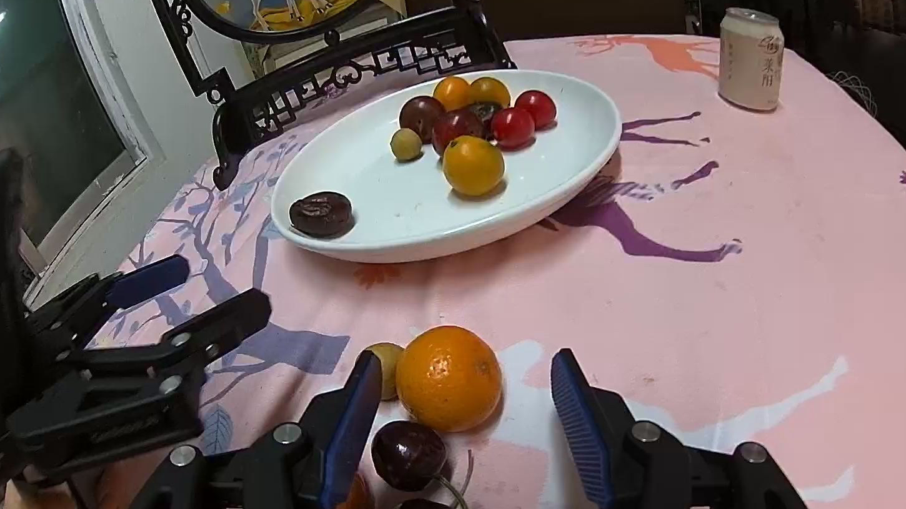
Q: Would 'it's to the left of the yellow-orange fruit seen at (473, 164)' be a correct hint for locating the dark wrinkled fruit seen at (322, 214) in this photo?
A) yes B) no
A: A)
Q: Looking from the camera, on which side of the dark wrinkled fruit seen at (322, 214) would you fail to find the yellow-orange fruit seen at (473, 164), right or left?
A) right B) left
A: B)
